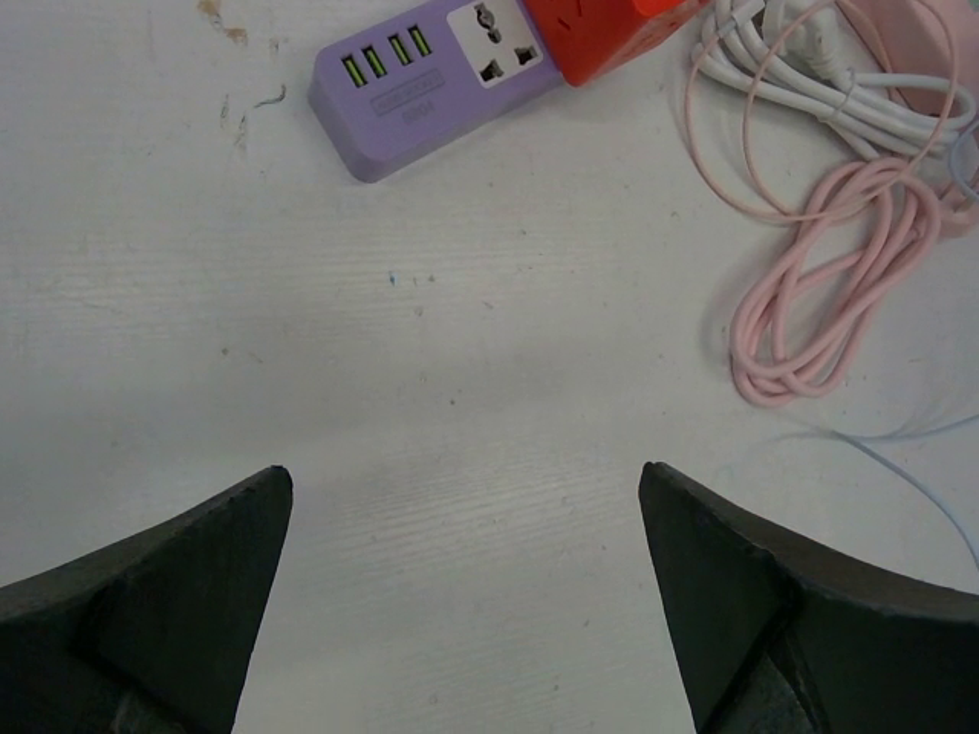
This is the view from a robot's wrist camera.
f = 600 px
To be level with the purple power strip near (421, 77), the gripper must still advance seventeen centimetres.
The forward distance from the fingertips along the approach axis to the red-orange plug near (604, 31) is seventeen centimetres.
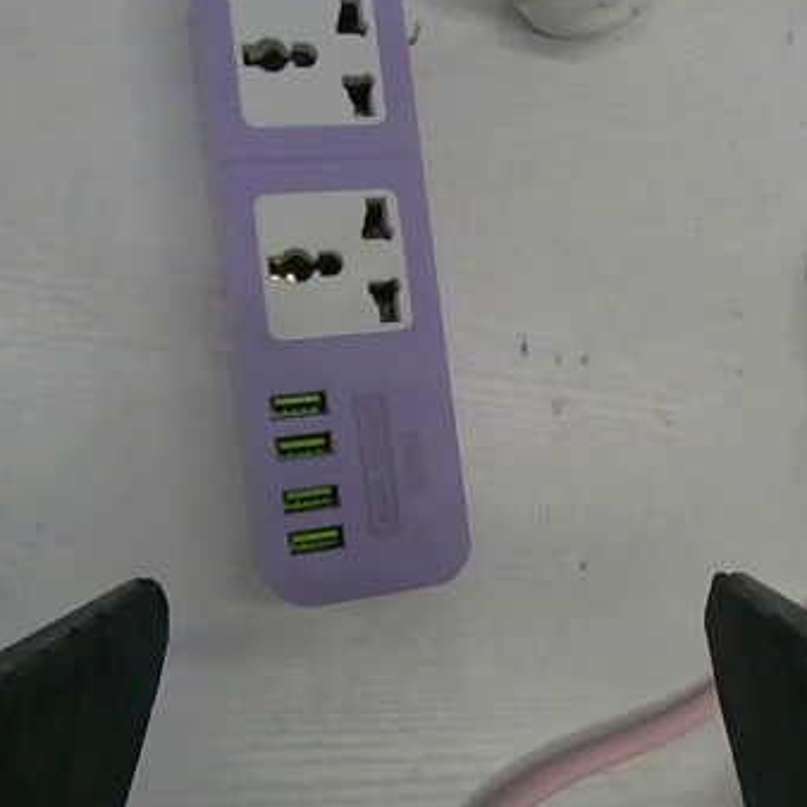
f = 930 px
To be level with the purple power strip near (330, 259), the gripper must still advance ten centimetres.
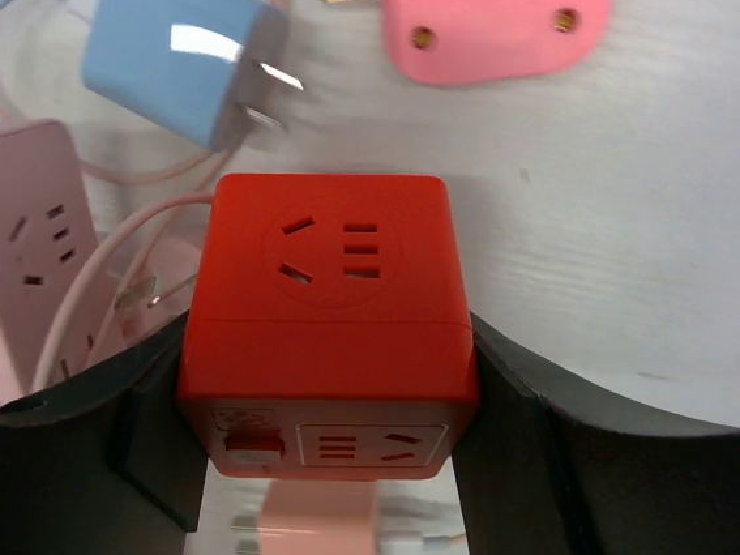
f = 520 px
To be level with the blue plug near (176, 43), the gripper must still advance four centimetres.
